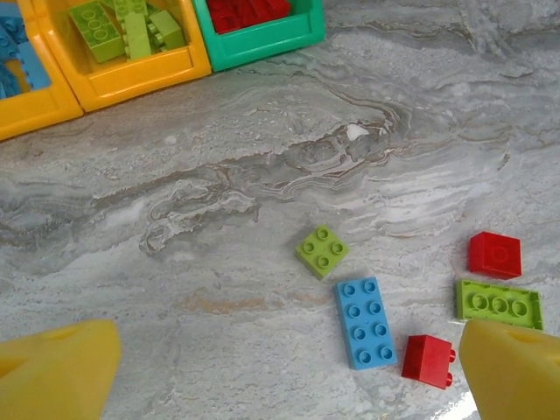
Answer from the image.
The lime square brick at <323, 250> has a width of 3.2 cm.
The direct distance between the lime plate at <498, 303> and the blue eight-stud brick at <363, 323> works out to 11.7 cm.
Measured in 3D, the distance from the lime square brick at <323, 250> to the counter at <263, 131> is 13.5 cm.
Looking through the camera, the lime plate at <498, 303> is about 27.6 cm away.
